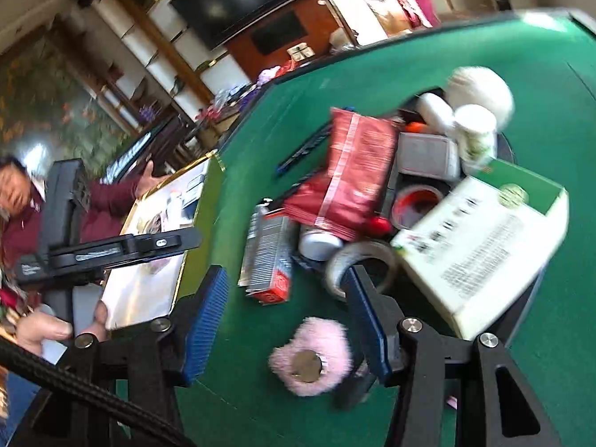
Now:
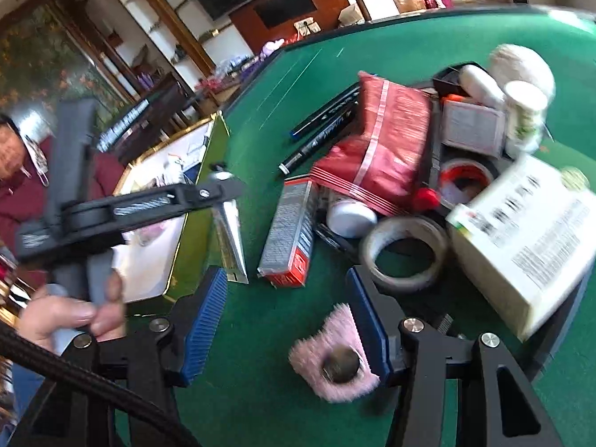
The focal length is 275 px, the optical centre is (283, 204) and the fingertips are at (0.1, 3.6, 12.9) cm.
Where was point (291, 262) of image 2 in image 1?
[273, 282]
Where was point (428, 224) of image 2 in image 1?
[382, 246]
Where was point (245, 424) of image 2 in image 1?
[233, 419]
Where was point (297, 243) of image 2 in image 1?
[277, 266]
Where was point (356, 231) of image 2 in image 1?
[324, 255]
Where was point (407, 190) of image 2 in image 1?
[365, 218]
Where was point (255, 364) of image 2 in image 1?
[241, 368]
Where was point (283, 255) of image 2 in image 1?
[266, 277]
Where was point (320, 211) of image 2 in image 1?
[295, 239]
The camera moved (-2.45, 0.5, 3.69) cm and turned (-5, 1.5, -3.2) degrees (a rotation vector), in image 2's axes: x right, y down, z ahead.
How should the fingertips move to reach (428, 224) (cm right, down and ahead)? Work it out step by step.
Match in image 1: (382, 246)
Lens distortion: too large to triangulate
Depth: about 15.3 cm
Right of the camera: about 9.0 cm
Down from the camera: about 1.3 cm
From the fingertips = (right, down, depth) - fingertips = (9.0, 1.3, 15.3) - (0.1, 3.6, 12.9) = (8.9, -2.3, 2.4) cm
Between the fingers? no
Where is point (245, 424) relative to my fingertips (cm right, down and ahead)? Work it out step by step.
Match in image 1: (233, 419)
Lens distortion: too large to triangulate
Depth: about 14.3 cm
Right of the camera: about -2.6 cm
Down from the camera: about 15.1 cm
From the fingertips = (right, down, depth) - fingertips = (-2.6, 15.1, 14.3) - (0.1, 3.6, 12.9) = (-2.7, 11.5, 1.4) cm
Between the fingers? no
